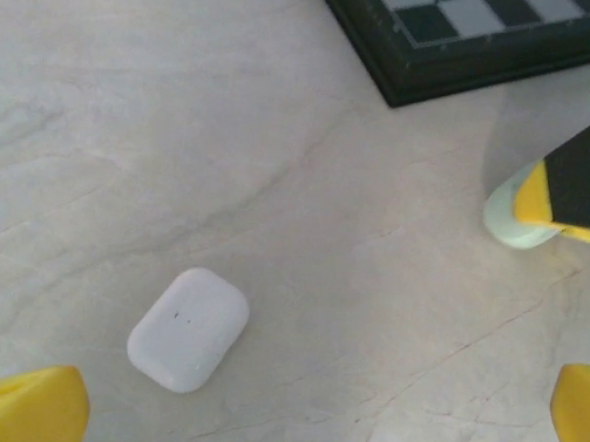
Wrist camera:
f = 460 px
depth at the spot at pixel [358, 398]: 24 centimetres
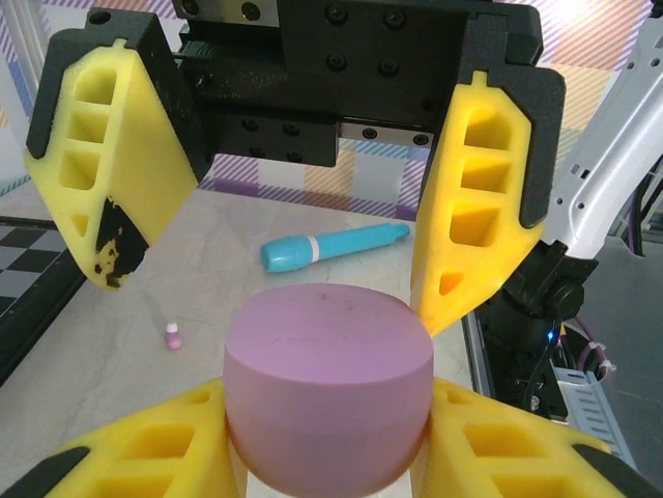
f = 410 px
depth at the purple pebble-shaped charging case at [326, 389]: 6 centimetres
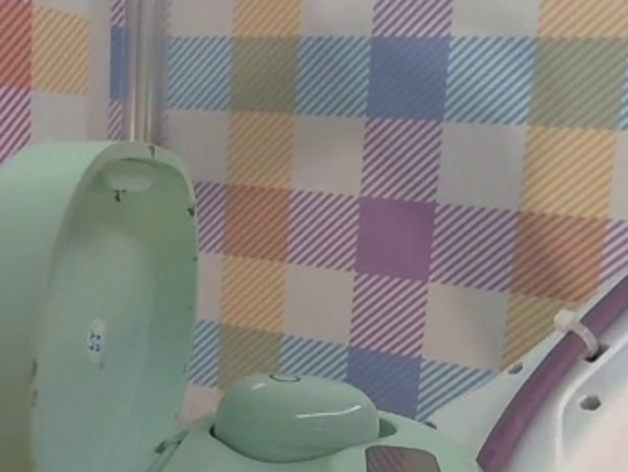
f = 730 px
depth at the spot at pixel [336, 270]: 85 centimetres
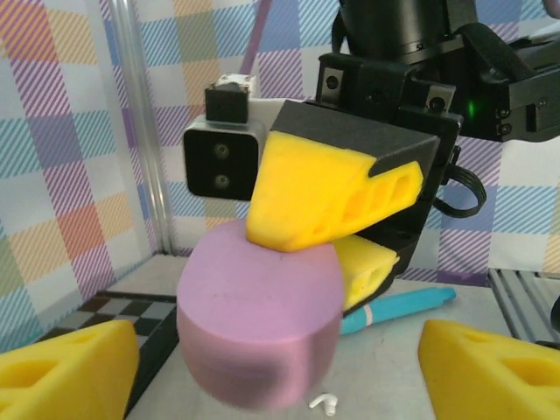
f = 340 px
depth at the teal pen at [397, 309]: 52 centimetres
